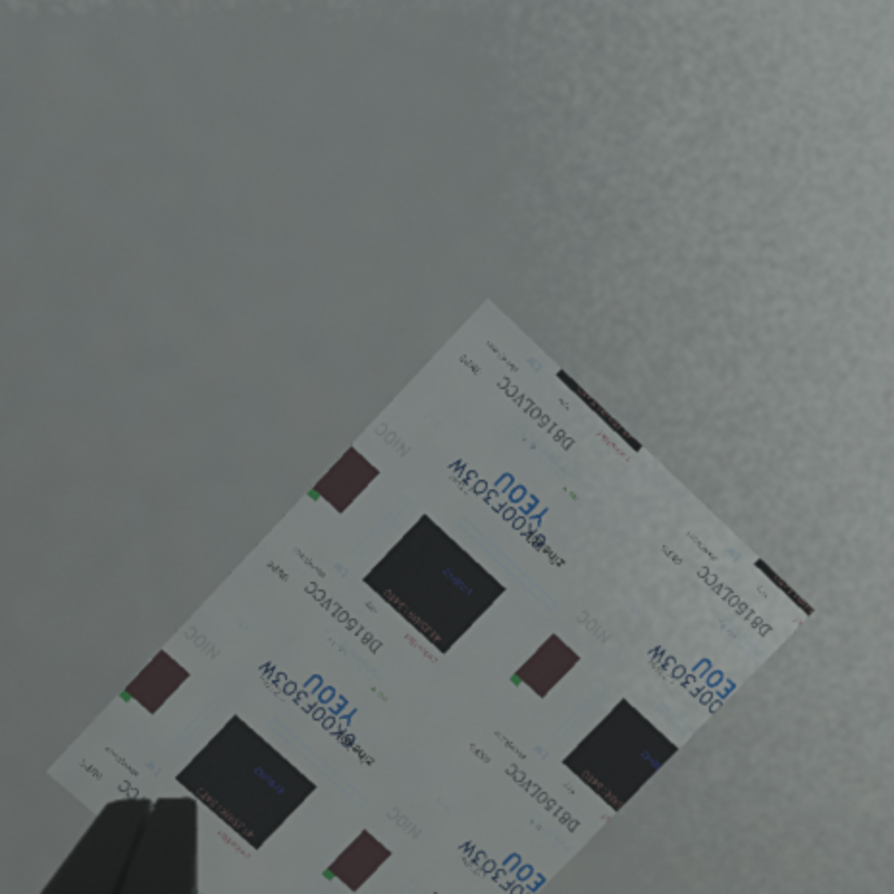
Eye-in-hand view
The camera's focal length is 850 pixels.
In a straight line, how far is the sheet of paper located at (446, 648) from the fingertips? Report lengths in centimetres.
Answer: 28.5 centimetres
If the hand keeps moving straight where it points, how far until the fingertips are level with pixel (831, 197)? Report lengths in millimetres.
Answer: 266 millimetres
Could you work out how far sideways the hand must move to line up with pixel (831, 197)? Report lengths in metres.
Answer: 0.256 metres right
